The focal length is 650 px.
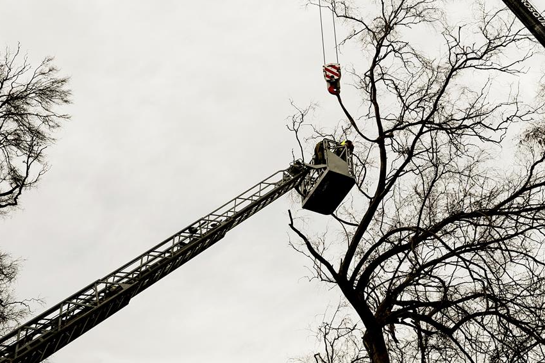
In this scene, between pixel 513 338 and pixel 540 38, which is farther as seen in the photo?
pixel 540 38

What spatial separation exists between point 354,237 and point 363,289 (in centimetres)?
103

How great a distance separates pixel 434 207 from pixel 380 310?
2320 millimetres

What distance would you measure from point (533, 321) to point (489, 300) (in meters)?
0.82

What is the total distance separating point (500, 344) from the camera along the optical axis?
426 inches

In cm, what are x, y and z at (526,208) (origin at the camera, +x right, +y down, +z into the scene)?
(487, 52, 1214)

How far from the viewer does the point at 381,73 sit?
43.7ft

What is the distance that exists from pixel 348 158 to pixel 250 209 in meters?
2.92

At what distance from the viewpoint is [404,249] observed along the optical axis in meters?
12.5

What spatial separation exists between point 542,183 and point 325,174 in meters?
4.41

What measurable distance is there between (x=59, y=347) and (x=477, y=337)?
7.69 metres

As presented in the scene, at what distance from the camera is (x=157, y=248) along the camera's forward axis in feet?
47.2

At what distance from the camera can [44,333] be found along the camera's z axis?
41.2 feet

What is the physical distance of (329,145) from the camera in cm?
1422

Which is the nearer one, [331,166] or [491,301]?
[491,301]

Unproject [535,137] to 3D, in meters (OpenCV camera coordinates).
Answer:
(5.14, -0.85, 12.33)

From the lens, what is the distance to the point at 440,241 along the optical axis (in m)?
12.3

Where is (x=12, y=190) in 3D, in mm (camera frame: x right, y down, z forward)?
(-5826, 190, 15306)

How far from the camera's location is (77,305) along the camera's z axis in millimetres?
13087

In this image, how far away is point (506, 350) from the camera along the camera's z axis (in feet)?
34.9
